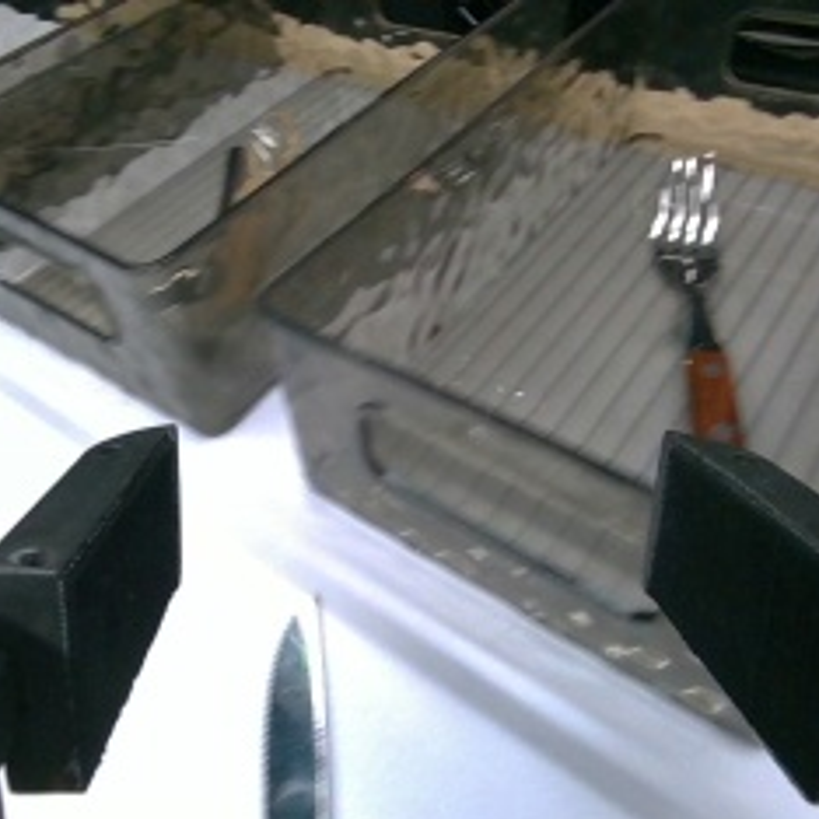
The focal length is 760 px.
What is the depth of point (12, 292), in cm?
29.6
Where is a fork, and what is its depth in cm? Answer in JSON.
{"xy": [687, 218], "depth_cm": 31.6}
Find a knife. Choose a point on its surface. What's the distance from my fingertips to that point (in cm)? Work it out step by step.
Where the fingertips would meet: pixel (398, 478), depth ≈ 11.2 cm
Knife: pixel (295, 775), depth ≈ 19.2 cm
Forward = object depth - fingertip depth = 19.2 - 11.2 = 8.0 cm
Right of the fingertips ≈ -1.9 cm
Down from the fingertips ≈ 8.1 cm
Straight-line distance = √(forward² + right² + down²) = √(8.0² + (-1.9)² + 8.1²) = 11.5 cm
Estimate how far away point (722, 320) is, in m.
0.28
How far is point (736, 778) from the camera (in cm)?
17.8
